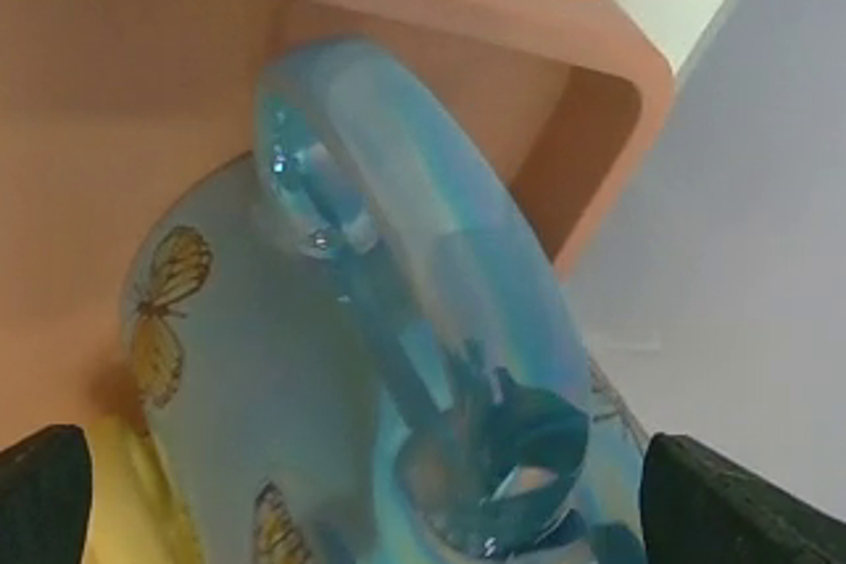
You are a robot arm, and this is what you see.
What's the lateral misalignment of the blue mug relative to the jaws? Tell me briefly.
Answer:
About 5 millimeters to the right.
